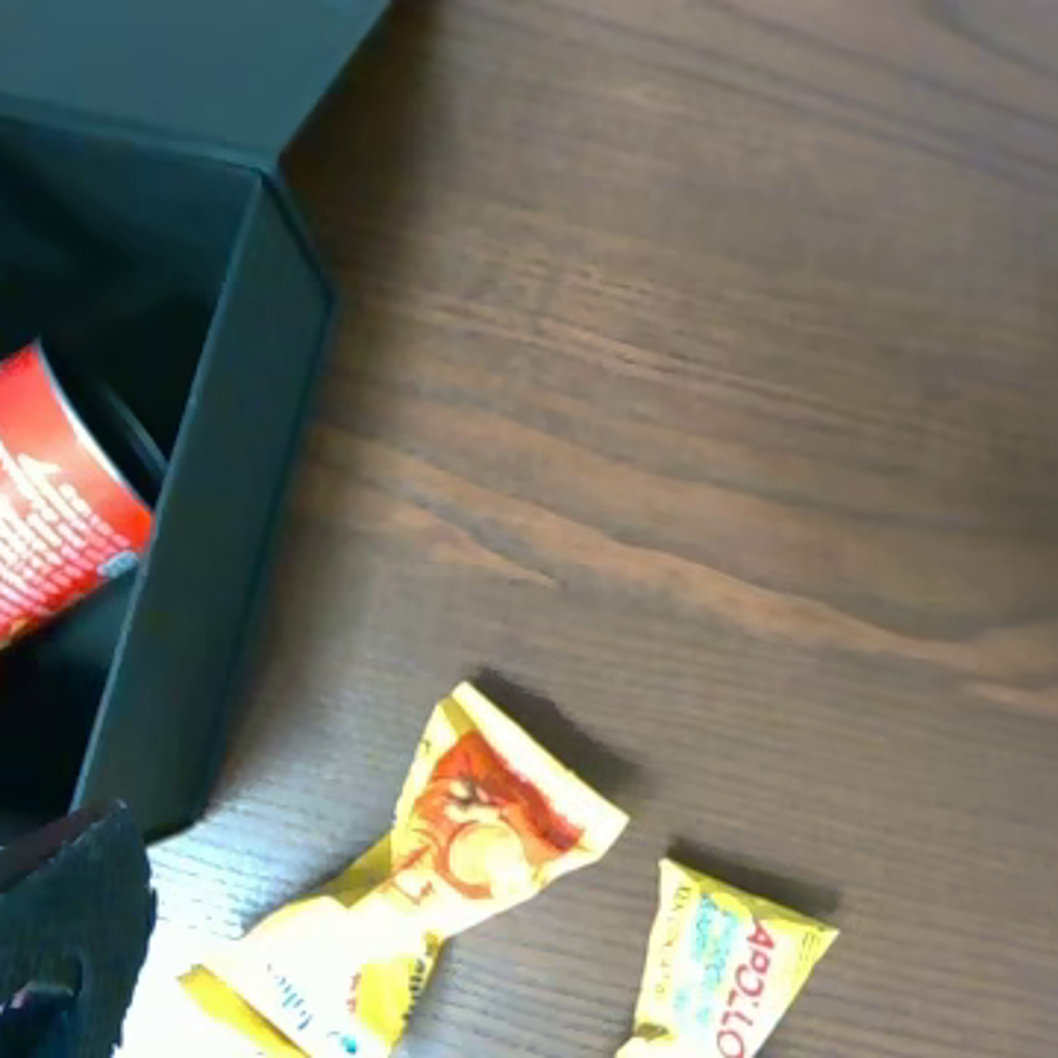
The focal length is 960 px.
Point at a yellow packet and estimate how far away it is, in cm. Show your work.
Position in the image: (736, 950)
Endpoints: (649, 959), (795, 993)
Span in pixels = √((795 - 649)² + (993 - 959)²) = 150 px
Real span ≈ 4.2 cm
Depth = focal length · real span / span in pixels = 960 · 4.2 / 150 = 26.9 cm
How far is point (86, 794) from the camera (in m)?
0.22
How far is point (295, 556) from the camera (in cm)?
31.2
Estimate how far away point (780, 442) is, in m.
0.33
